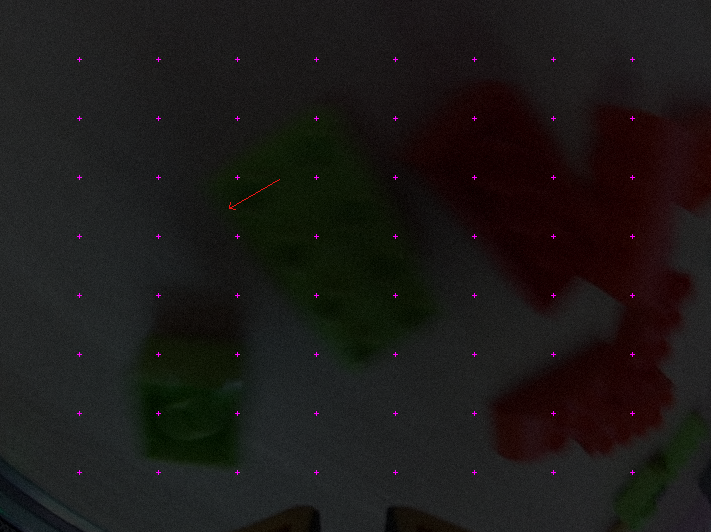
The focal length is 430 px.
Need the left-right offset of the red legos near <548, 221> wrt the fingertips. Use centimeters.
Right: 5.3 cm.
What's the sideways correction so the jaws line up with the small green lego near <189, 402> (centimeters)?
Left: 4.3 cm.
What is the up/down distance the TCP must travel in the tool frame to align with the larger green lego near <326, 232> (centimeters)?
Up: 5.8 cm.
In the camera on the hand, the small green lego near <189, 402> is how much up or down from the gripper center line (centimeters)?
Up: 1.8 cm.
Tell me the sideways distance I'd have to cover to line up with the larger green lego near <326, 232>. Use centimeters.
Left: 0.7 cm.
